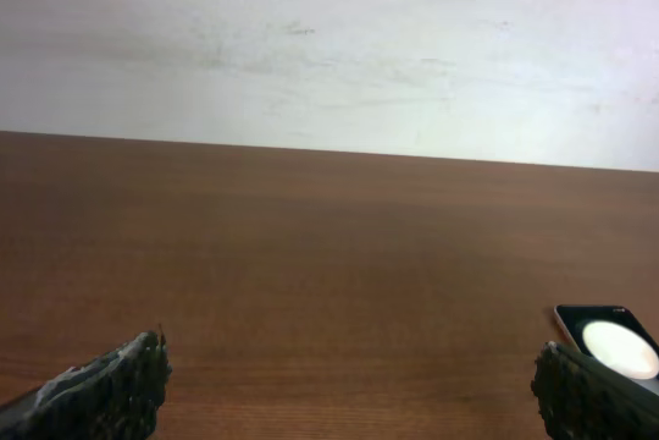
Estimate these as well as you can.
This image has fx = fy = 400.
<question>Tell me whether the phone sits left of the fingers. (yes/no)</question>
<answer>No</answer>
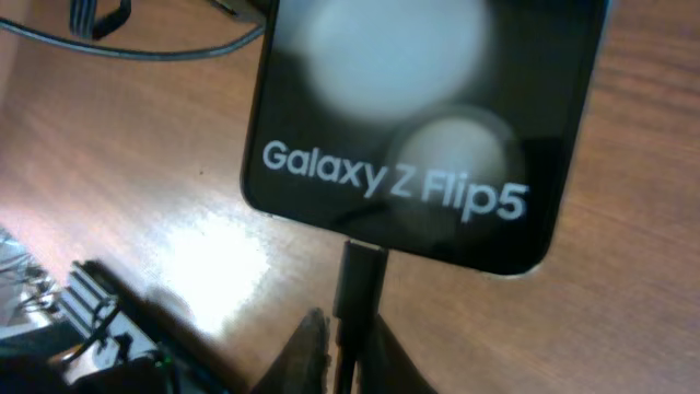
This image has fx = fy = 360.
<question>Tell me whether the phone sits left of the fingers. (yes/no)</question>
<answer>No</answer>
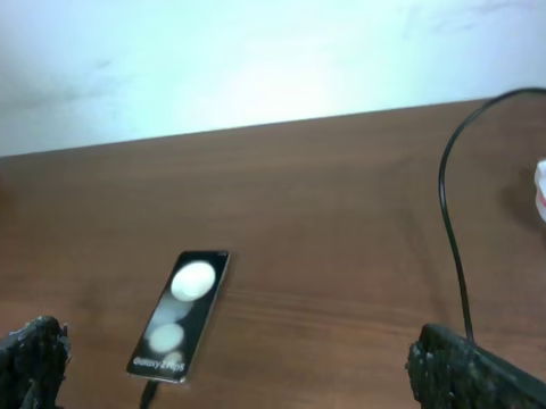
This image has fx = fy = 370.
<question>Tell me whether the phone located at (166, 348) sits left of the fingers. (yes/no)</question>
<answer>Yes</answer>
